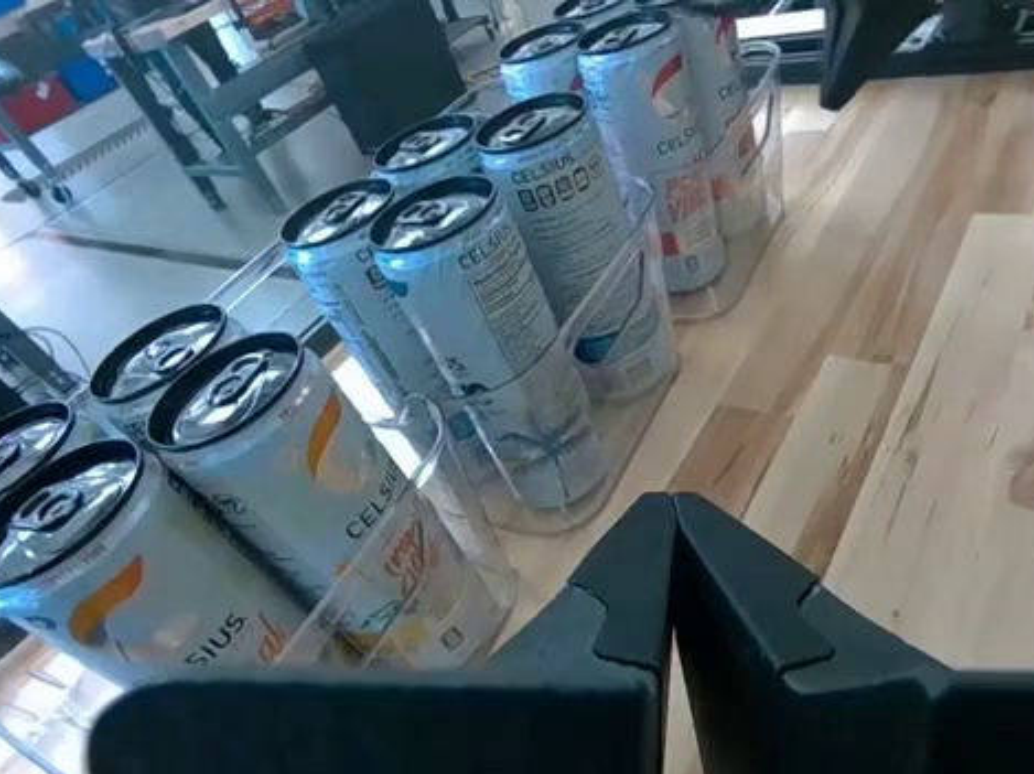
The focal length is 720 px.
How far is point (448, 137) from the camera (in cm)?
34.6
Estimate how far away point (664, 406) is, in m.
0.397
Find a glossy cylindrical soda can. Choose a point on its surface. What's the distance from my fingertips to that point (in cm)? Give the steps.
Where the fingertips would meet: at (679, 527), depth: about 11.0 cm
Glossy cylindrical soda can: at (263, 437), depth: about 21.9 cm
Forward = object depth - fingertip depth = 21.9 - 11.0 = 10.9 cm
Right of the fingertips: about -11.8 cm
Down from the fingertips: about -0.8 cm
Distance = sqrt(forward^2 + right^2 + down^2) = sqrt(10.9^2 + (-11.8)^2 + (-0.8)^2) = 16.1 cm
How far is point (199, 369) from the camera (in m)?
0.243
